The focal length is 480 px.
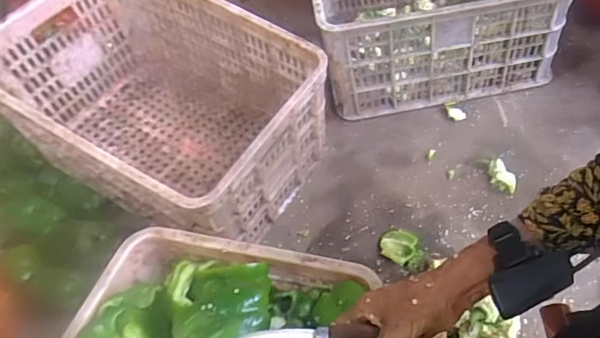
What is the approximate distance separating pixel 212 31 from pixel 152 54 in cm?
32.0

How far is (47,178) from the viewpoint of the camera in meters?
1.19

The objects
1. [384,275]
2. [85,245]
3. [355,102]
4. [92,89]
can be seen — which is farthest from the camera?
[92,89]

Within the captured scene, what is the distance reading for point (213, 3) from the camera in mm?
994

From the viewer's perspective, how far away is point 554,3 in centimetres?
91.6

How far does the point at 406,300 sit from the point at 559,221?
0.498ft

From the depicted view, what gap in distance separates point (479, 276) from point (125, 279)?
0.51m

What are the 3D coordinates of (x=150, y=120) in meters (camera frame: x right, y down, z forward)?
(-0.348, -0.121, 1.235)

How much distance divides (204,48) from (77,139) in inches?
17.17

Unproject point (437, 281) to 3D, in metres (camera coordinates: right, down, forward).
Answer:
(0.122, 0.099, 0.410)

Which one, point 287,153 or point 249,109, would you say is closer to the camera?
point 287,153

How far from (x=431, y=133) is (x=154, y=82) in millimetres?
747

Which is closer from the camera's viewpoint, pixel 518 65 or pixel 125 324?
pixel 125 324

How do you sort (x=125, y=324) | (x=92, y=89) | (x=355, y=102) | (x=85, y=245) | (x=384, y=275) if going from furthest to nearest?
(x=92, y=89) > (x=355, y=102) > (x=85, y=245) > (x=384, y=275) > (x=125, y=324)

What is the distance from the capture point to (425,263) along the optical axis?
0.92 m

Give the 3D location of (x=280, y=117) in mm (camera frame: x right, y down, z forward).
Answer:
(-27, -86, 816)

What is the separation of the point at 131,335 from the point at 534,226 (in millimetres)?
488

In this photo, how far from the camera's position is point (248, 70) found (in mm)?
1118

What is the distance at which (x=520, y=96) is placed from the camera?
113.5cm

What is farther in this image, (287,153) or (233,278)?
(287,153)

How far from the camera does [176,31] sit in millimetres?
1207

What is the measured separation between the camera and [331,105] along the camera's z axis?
113.3 cm

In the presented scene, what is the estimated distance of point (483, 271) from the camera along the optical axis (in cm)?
41.1
